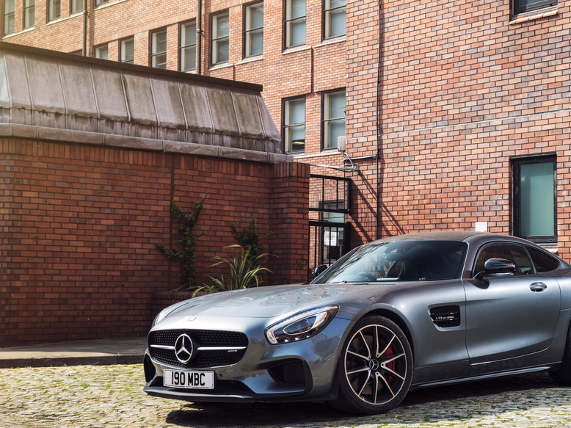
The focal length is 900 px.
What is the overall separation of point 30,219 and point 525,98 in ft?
27.8

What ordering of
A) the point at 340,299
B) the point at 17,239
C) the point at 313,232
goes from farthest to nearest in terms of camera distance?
the point at 313,232 → the point at 17,239 → the point at 340,299

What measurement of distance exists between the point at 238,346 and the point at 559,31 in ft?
35.2

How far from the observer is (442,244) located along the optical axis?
7.63 meters

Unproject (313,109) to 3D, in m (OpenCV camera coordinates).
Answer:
(0.79, -2.92, 25.22)

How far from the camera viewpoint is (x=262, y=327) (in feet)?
20.4

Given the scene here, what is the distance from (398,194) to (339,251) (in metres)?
3.36

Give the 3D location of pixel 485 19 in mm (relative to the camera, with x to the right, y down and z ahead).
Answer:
(3576, -3478, 15978)

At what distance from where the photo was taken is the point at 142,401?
750cm

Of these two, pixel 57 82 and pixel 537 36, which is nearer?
pixel 57 82

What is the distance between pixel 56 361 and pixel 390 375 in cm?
499

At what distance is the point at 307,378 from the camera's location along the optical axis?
19.9 ft

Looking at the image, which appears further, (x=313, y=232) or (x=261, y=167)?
(x=313, y=232)

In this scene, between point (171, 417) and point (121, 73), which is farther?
point (121, 73)

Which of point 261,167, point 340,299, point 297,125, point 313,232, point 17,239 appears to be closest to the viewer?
point 340,299

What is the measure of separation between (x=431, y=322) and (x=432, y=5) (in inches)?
441

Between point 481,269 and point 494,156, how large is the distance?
864 cm

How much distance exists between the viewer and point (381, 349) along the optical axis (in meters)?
6.46

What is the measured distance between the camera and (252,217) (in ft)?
47.4

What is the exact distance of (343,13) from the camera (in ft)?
80.8

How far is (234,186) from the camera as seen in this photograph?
14251mm

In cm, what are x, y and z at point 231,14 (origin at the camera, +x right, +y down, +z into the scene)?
(-167, -618, 2791)

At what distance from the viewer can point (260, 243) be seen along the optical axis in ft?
47.4
